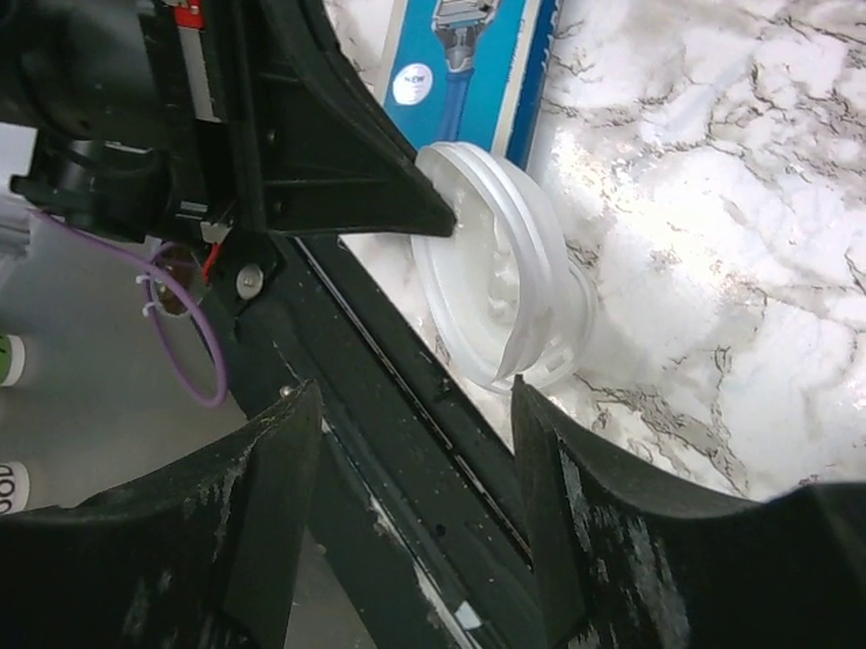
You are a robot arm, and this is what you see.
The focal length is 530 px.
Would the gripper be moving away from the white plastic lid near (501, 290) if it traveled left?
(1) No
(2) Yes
2
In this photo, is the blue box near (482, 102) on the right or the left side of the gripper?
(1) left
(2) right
2
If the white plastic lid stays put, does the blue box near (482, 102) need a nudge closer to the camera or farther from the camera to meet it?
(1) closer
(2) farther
1
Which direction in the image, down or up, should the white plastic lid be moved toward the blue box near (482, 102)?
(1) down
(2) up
2
